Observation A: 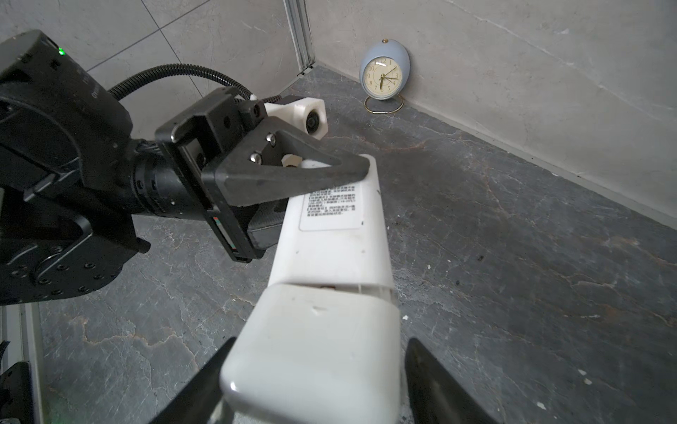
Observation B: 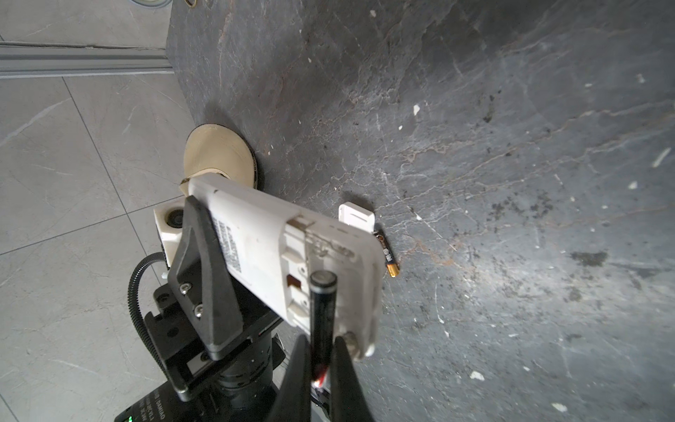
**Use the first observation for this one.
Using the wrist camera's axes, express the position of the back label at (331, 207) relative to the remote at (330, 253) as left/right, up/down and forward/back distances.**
right 0.2cm, then up 1.9cm, then forward 1.9cm

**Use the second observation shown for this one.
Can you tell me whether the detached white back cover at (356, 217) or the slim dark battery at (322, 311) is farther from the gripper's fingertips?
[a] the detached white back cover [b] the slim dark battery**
[a] the detached white back cover

